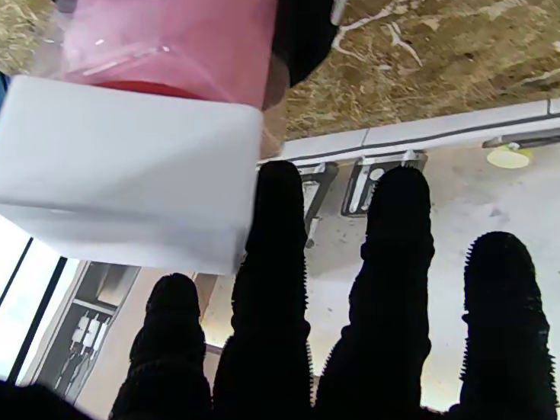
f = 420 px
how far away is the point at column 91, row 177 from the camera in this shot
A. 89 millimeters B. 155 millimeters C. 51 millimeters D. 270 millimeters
A

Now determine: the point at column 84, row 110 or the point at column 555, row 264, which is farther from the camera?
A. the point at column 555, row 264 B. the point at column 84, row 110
A

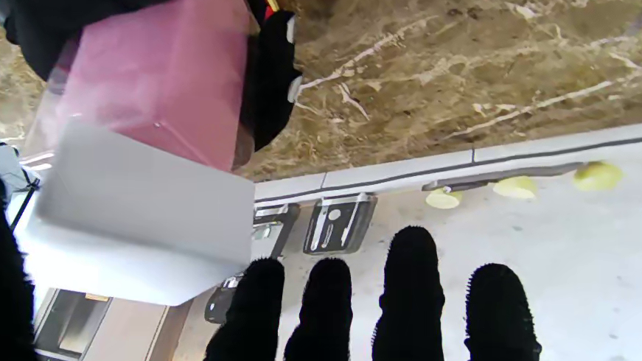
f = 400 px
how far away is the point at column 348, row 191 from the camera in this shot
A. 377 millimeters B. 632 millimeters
B

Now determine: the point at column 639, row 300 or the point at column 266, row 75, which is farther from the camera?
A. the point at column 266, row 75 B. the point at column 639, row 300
B

